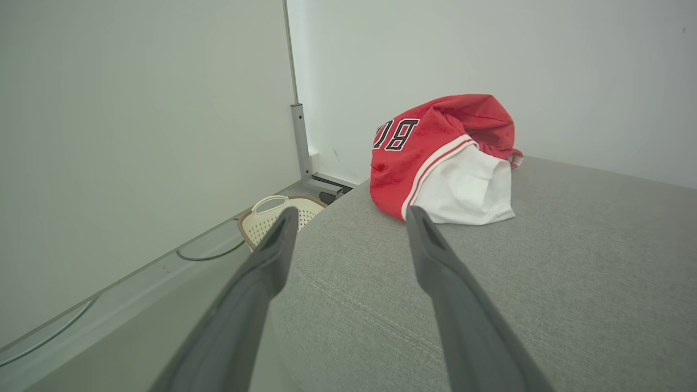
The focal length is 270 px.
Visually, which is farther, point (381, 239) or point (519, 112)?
point (519, 112)

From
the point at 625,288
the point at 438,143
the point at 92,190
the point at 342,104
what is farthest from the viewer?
the point at 342,104

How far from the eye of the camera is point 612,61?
0.51m

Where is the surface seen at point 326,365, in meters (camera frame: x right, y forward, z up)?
(-0.020, 0.253, -0.154)

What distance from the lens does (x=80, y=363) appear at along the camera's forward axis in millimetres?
541

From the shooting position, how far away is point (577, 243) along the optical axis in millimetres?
281

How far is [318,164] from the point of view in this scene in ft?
3.73

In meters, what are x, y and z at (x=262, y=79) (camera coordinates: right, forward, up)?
(-0.259, 0.790, 0.394)

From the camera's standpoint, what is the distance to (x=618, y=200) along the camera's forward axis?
33.9 cm

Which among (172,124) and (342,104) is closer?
(172,124)

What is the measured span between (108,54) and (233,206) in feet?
1.56

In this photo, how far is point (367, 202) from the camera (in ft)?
1.33

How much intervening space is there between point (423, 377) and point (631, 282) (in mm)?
220

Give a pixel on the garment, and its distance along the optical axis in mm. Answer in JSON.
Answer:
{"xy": [435, 152], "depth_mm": 349}

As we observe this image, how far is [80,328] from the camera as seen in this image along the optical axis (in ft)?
2.06

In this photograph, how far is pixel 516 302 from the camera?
0.24 m

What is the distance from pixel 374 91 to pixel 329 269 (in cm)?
71.5

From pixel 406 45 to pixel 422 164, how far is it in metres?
0.57
